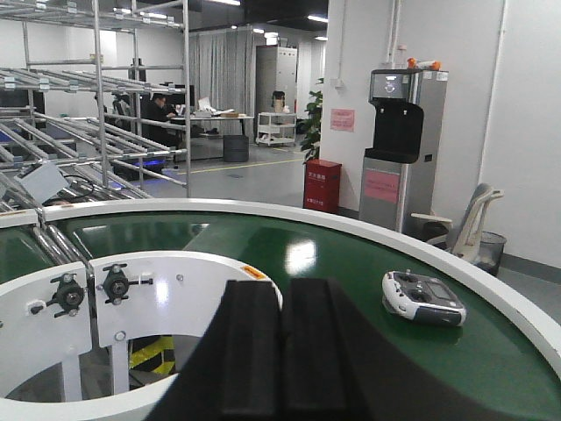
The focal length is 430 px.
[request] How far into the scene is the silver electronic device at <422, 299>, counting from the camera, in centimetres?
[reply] 91.6 cm
